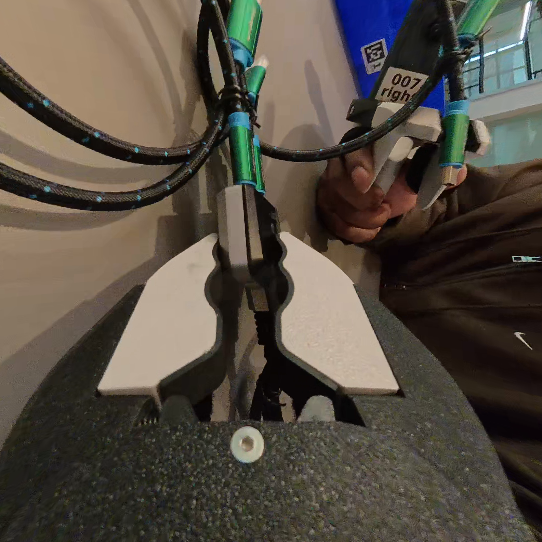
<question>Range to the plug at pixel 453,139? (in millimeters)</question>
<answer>It's about 146 mm away.</answer>
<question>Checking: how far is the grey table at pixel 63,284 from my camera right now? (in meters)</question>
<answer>0.096 m from the camera.</answer>
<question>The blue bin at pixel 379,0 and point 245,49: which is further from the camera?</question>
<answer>My answer is the blue bin at pixel 379,0.</answer>
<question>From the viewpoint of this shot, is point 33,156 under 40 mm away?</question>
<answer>No</answer>
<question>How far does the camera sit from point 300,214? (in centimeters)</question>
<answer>It's about 25.6 cm away.</answer>
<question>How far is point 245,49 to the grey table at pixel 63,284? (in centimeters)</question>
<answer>Estimated: 12.8 cm.</answer>
